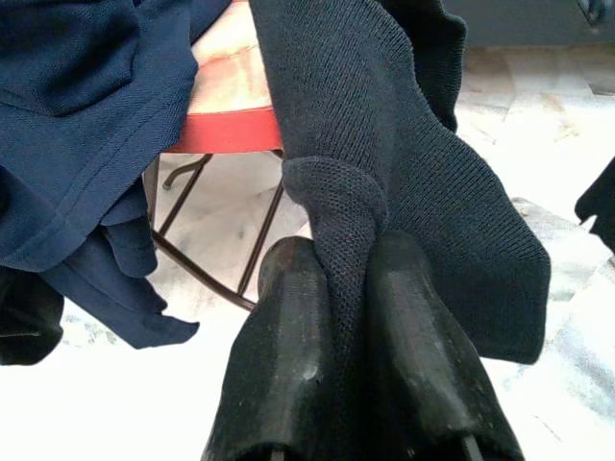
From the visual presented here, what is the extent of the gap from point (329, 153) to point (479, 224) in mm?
51

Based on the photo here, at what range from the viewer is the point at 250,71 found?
0.551 ft

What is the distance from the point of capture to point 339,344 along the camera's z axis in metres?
0.070

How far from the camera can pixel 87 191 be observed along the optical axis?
16.4 cm

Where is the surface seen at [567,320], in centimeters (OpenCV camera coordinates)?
(51.5, 18.5, 77.6)

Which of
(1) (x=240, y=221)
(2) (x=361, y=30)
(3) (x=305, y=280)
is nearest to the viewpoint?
(3) (x=305, y=280)

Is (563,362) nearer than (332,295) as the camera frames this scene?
No

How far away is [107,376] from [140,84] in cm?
84.1

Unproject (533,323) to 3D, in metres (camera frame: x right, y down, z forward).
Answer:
(0.066, 0.028, 0.114)

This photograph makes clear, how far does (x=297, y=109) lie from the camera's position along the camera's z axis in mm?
97

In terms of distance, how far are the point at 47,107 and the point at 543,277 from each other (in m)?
0.180

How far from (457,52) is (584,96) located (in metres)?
1.377

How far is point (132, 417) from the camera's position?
75.6 centimetres

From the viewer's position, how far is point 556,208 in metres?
0.945

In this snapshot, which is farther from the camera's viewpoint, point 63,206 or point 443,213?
point 63,206

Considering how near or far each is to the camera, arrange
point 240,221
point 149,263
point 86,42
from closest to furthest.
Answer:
point 86,42 → point 149,263 → point 240,221

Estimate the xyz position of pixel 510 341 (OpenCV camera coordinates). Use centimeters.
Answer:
(6.1, 3.5, 11.8)

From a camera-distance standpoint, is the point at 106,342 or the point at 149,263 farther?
the point at 106,342

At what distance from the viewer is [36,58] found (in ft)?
0.453

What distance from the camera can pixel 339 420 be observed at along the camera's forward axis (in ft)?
0.217

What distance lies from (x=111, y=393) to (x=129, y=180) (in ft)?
2.638

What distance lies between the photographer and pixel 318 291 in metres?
0.069

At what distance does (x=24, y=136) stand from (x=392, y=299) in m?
0.169
